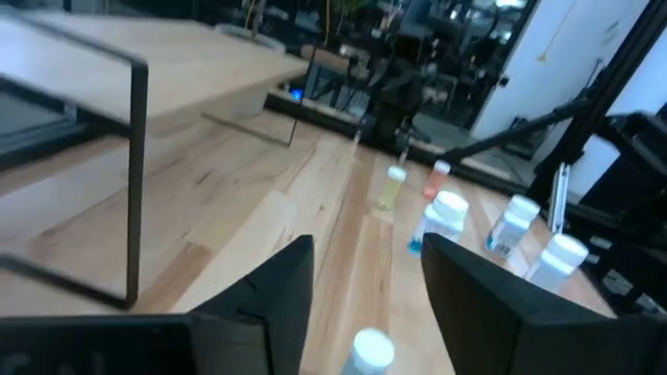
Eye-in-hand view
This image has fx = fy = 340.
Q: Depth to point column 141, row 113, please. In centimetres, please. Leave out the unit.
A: 17.7
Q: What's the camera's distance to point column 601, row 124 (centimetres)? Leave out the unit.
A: 68.6
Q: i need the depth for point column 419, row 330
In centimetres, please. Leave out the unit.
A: 32.0
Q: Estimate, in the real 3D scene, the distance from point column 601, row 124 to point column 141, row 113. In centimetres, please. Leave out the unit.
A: 83.0
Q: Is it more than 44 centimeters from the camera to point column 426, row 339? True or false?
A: false
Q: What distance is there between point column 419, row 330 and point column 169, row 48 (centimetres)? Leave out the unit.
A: 37.7
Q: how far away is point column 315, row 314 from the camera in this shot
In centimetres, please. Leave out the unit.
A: 29.9
